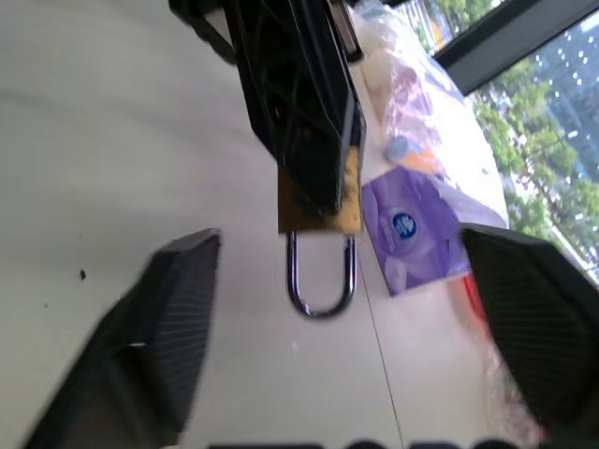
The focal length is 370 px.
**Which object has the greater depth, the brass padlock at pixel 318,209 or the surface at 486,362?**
Between the brass padlock at pixel 318,209 and the surface at 486,362, the more distant from the lens is the surface at 486,362.

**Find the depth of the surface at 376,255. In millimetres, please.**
The surface at 376,255 is at a depth of 318 mm.

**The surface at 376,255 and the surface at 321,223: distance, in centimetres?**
The direct distance between the surface at 376,255 and the surface at 321,223 works out to 22.4 cm.

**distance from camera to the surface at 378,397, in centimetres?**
The surface at 378,397 sits 27.4 cm from the camera.

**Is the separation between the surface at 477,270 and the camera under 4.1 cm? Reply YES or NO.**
NO.

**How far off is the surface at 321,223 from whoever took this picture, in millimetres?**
The z-distance from the camera to the surface at 321,223 is 105 mm.

